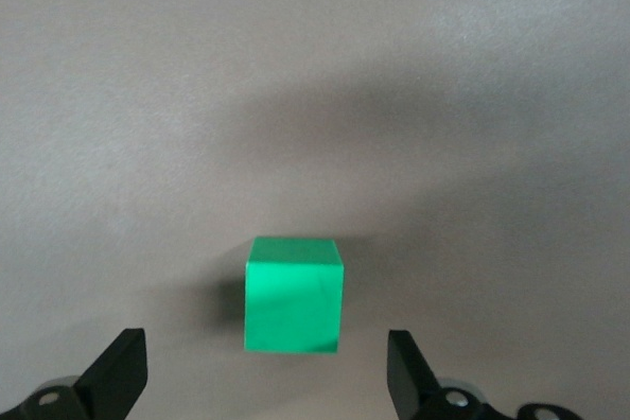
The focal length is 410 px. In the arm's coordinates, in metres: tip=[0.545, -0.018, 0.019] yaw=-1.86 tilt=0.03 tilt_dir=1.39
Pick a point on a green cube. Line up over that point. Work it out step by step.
Green cube: pixel (294, 275)
Where the gripper would land: (272, 331)
Error right in the picture ≈ 0.013 m
Error up in the picture ≈ 0.038 m
Picture right, in the arm's axes = (cos(yaw), sin(yaw)) = (cos(-1.86), sin(-1.86)) = (-0.285, -0.958)
Picture up, in the arm's axes = (-sin(yaw), cos(yaw)) = (0.958, -0.285)
Move = error right × picture right + error up × picture up = 0.013 × (-0.285, -0.958) + 0.038 × (0.958, -0.285) = (0.033, -0.023) m
Goal = tip + move = (0.545, -0.018) + (0.033, -0.023) = (0.578, -0.041) m
Distance to move = √(0.033² + (-0.023)²) = 0.040 m
Lined up already (within 0.02 m)? 0.040 ≥ 0.02, so no
